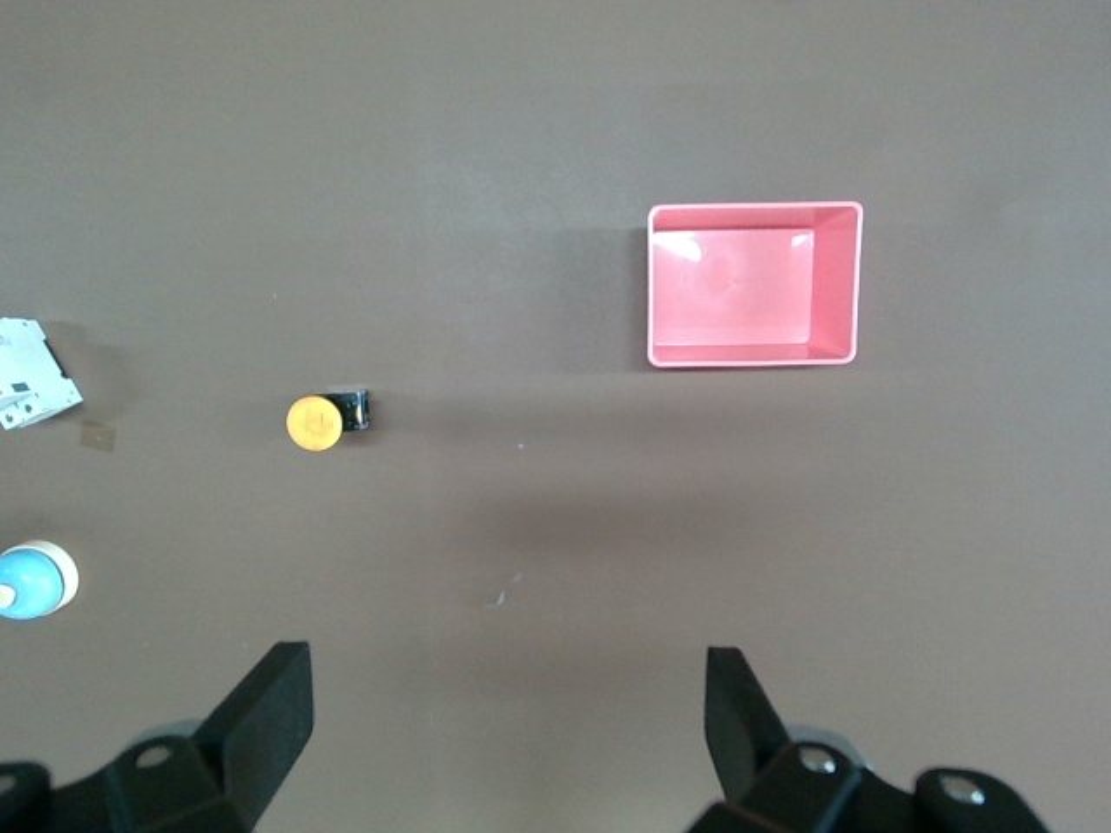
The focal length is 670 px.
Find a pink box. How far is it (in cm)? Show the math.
Location: (756, 285)
Edge pixels: (649, 287), (860, 283)
Size in the image = sqrt((860 - 649)**2 + (287 - 283)**2) = 211 px
True size ~ 15.3 cm
Distance = focal length * true size / size in the image = 670 * 15.3 / 211 = 48.6 cm
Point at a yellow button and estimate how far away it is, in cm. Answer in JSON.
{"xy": [320, 424], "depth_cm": 47.1}
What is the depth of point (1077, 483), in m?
0.548
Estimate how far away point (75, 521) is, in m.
0.570
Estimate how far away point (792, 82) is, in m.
0.499
